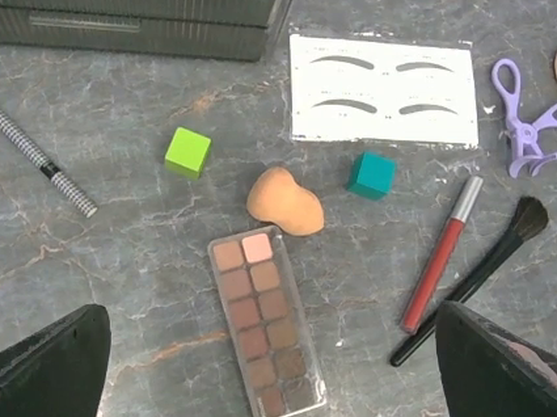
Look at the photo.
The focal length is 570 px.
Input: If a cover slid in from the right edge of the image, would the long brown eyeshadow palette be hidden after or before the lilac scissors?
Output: after
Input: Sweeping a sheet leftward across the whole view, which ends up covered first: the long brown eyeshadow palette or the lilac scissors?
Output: the lilac scissors
